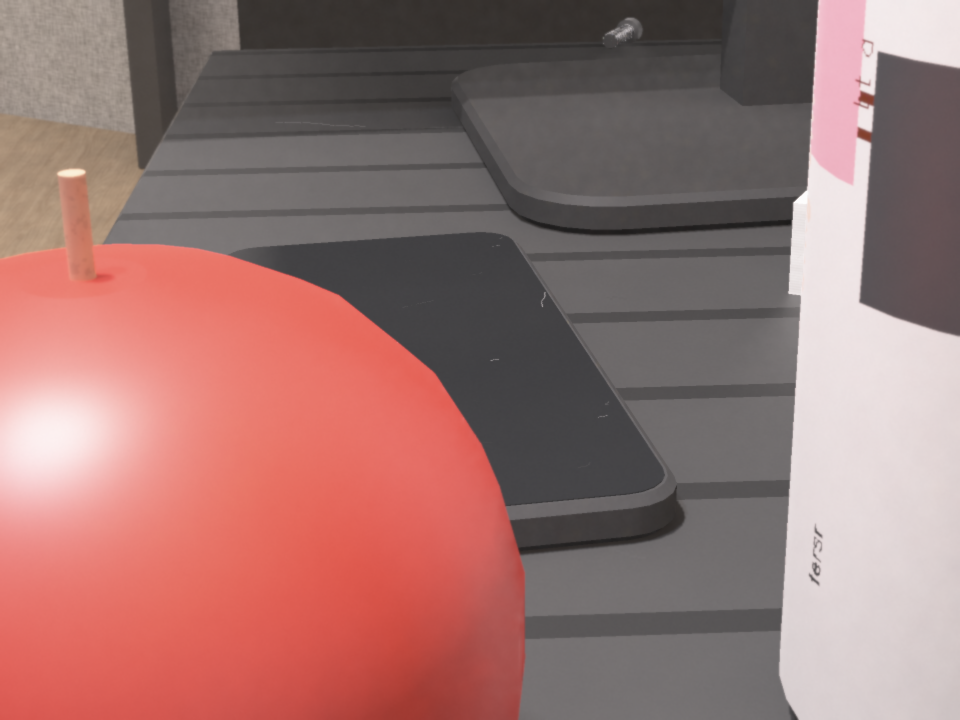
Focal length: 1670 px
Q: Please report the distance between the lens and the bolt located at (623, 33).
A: approx. 64.0 cm
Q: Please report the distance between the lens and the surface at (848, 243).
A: approx. 18.5 cm
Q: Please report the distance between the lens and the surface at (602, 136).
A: approx. 47.7 cm
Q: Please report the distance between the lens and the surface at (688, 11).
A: approx. 85.8 cm
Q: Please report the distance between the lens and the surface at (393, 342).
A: approx. 17.0 cm
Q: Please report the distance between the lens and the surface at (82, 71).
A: approx. 389.5 cm
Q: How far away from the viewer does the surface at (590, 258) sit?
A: approx. 40.6 cm
